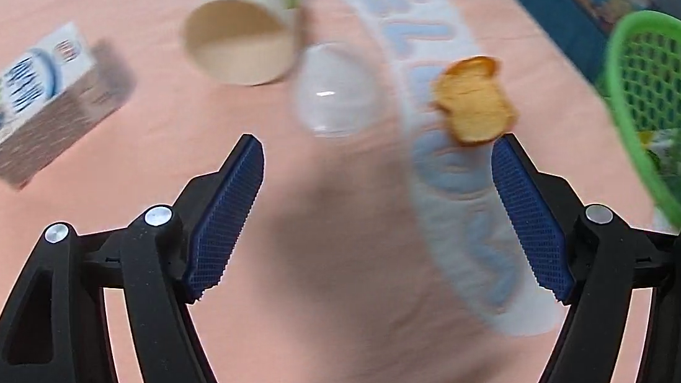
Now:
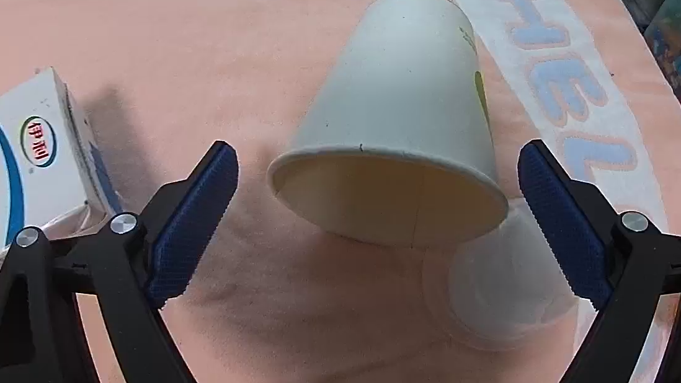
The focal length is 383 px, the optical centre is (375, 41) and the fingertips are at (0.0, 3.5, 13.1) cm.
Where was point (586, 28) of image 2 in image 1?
out of view
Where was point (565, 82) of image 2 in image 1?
out of view
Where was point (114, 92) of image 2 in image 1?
[104, 41]
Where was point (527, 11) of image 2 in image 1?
out of view
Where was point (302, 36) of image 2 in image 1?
out of view
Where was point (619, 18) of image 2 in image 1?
out of view
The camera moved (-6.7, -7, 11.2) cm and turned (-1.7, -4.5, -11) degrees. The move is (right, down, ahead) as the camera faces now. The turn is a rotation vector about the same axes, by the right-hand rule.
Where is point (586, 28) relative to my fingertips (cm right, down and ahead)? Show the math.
Same point in image 1: out of view, so can't triangulate
Estimated depth ≈ 24.1 cm
Right of the camera ≈ 14.9 cm
Down from the camera ≈ -0.9 cm
Offset = (right, down, depth) − fingertips = (14.9, -0.9, 24.1) − (0.0, 3.5, 13.1) = (14.9, -4.4, 11.0) cm
Would the fingertips close on that exact spot? no
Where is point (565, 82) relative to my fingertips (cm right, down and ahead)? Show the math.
Same point in image 1: out of view, so can't triangulate
Estimated depth ≈ 20.7 cm
Right of the camera ≈ 11.3 cm
Down from the camera ≈ 2.5 cm
Offset = (right, down, depth) − fingertips = (11.3, 2.5, 20.7) − (0.0, 3.5, 13.1) = (11.3, -1.0, 7.6) cm
Would the fingertips close on that exact spot? no
